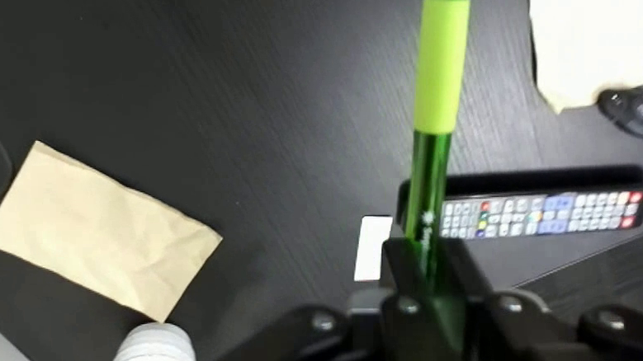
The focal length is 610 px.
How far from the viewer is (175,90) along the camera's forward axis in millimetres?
447

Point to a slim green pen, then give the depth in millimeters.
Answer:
(437, 80), 142 millimeters

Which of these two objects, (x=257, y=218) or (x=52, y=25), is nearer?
(x=52, y=25)

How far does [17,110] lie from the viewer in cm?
43.9

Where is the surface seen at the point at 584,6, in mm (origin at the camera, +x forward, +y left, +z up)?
(460, -195, 129)

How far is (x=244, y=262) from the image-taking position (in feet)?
1.759

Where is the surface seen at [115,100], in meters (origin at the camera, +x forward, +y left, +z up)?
(0.445, 0.151, 0.058)

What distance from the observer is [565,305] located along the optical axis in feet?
6.976

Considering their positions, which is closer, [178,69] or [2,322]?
[178,69]

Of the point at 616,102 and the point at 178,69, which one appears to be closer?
the point at 178,69

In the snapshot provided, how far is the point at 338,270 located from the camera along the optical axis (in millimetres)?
556

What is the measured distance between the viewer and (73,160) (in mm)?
463

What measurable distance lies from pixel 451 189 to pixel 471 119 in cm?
6.7

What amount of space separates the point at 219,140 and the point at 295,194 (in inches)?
3.14

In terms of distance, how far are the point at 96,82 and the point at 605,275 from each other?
79.75 inches

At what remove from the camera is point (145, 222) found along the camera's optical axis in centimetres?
49.9

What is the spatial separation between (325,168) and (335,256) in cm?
9.3

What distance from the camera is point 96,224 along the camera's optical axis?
491 millimetres
